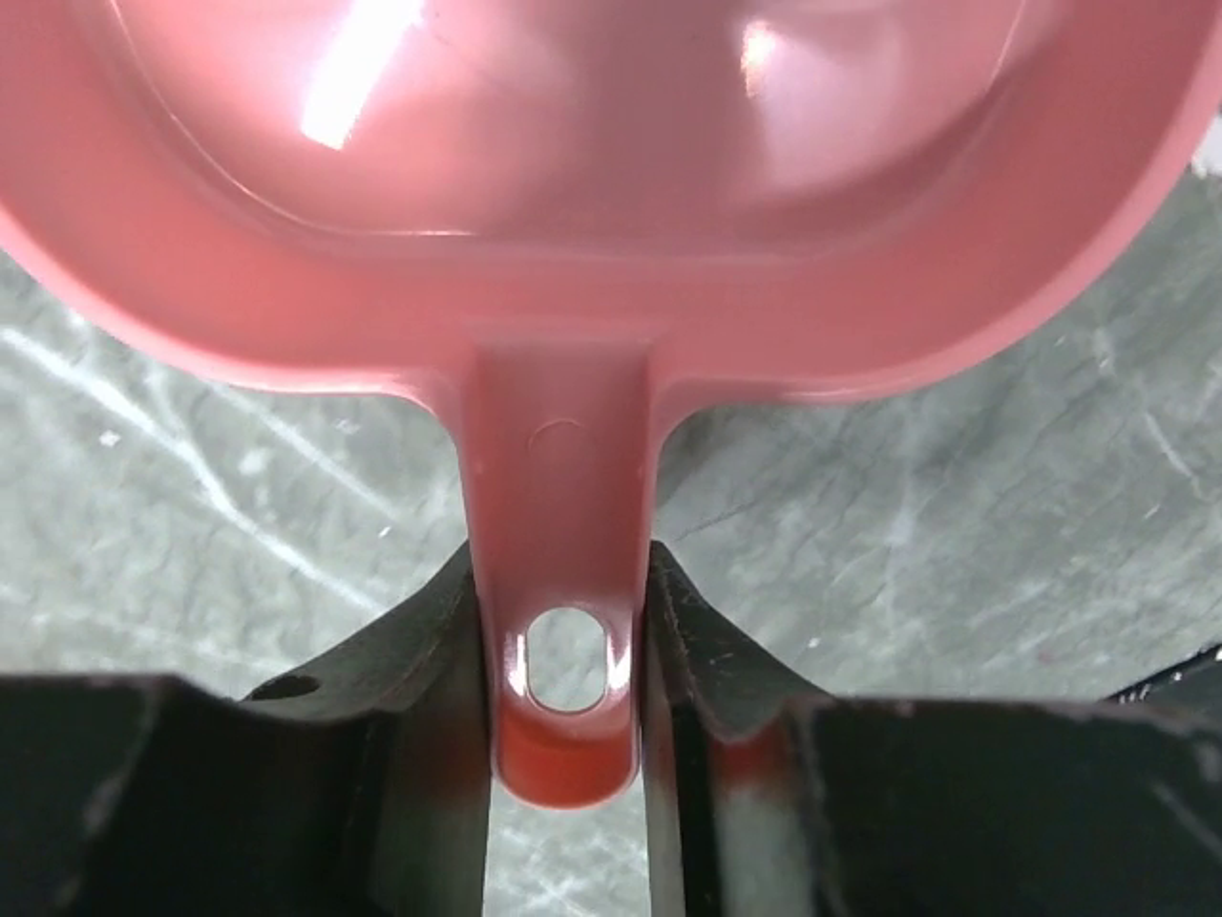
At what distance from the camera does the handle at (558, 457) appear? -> Around 101 mm.
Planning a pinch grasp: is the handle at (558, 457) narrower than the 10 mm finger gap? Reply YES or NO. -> NO.
